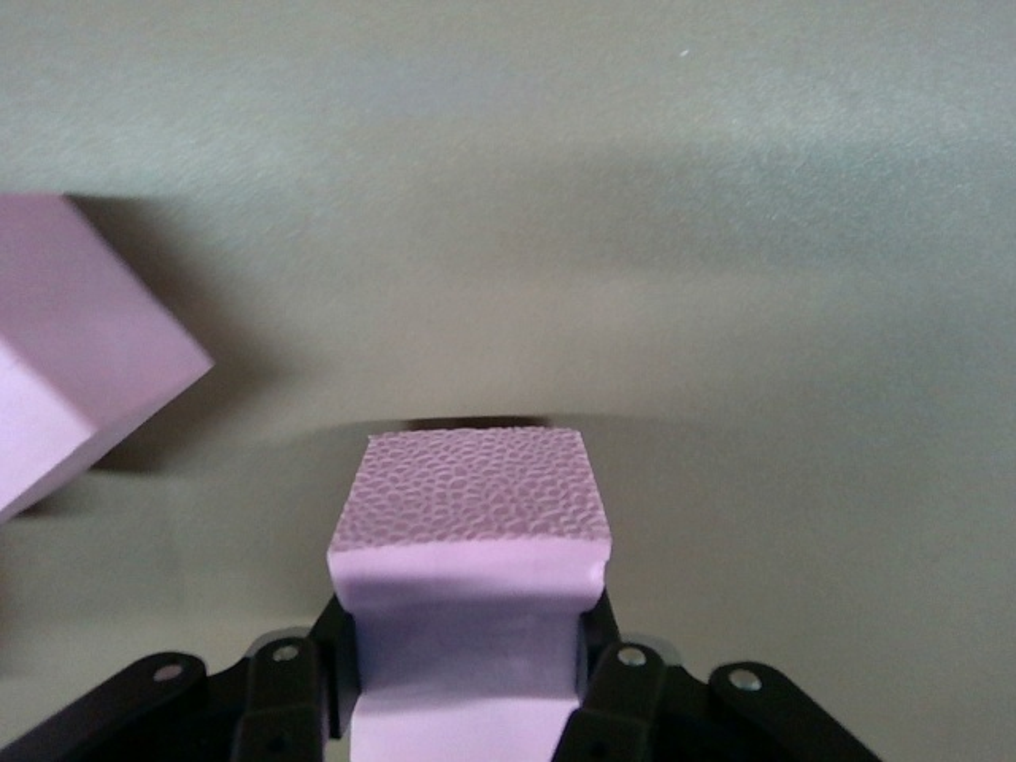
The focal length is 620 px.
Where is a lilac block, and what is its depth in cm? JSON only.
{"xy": [470, 548], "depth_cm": 12.8}
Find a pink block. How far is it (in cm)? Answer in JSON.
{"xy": [92, 353], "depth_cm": 14.6}
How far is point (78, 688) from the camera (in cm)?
22.5
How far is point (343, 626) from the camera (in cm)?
12.9
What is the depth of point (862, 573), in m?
0.219
